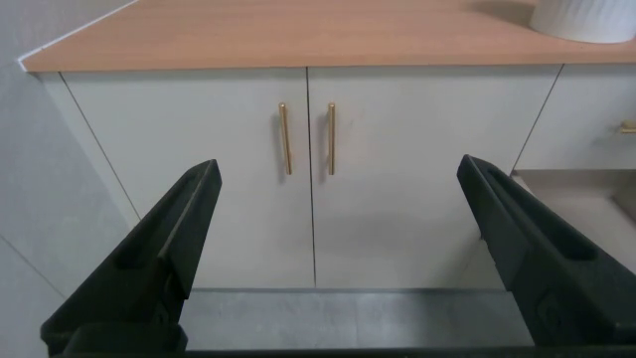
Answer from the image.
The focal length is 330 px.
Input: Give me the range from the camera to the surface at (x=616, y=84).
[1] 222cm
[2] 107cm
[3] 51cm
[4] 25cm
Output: 3
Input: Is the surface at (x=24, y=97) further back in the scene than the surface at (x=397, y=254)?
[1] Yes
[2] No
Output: 2
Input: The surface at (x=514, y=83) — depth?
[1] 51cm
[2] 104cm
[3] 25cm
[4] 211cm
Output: 1
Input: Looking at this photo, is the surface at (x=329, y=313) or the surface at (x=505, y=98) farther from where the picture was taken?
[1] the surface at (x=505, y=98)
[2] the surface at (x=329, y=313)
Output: 2
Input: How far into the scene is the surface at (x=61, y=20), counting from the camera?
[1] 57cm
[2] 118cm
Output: 1
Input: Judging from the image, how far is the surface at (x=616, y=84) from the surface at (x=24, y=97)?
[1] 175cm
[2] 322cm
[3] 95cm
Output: 3
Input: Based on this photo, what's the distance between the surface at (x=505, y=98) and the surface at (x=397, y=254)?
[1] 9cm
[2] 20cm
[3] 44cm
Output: 3
